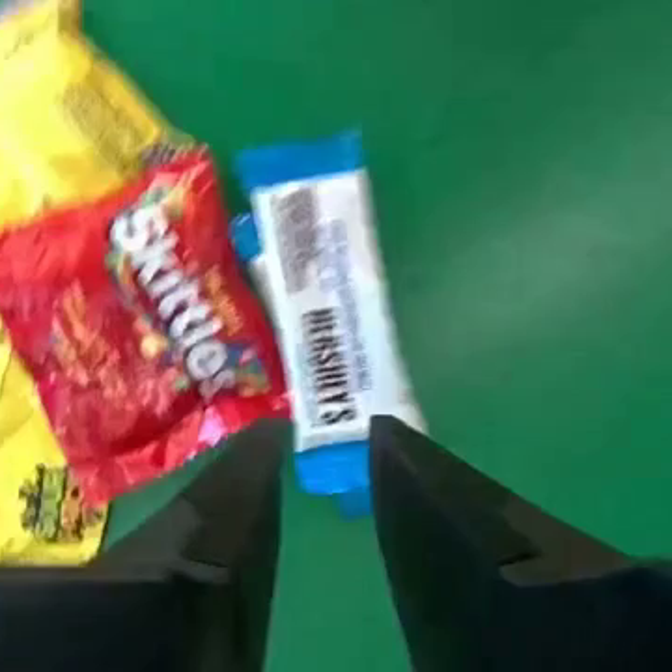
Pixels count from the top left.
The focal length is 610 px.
> Treating the image as a 2D array with row 0 at the bottom, is the yellow packet located at (17, 129) in a lower-numbered row than the red packet located at (112, 280)?
no
> If you convert top-origin pixel y to y-up coordinates using y' = height - y, which has the larger y', the yellow packet located at (17, 129) or the red packet located at (112, 280)?
the yellow packet
